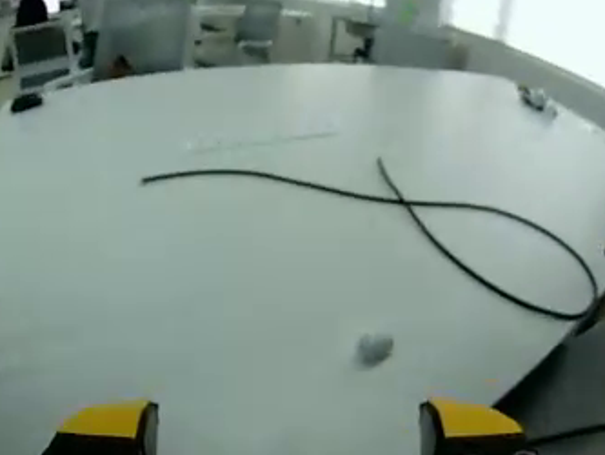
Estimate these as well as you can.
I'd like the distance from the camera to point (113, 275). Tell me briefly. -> About 15.0 inches from the camera.
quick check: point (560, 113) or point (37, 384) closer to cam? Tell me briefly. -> Point (37, 384) is closer to the camera.
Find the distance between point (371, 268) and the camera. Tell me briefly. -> Somewhere near 17.3 inches.
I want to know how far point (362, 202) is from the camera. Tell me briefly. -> Maybe 21.9 inches.
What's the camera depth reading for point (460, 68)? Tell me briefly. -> About 95.9 inches from the camera.
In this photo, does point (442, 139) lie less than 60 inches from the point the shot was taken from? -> yes
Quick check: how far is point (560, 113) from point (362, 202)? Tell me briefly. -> 57.0 inches
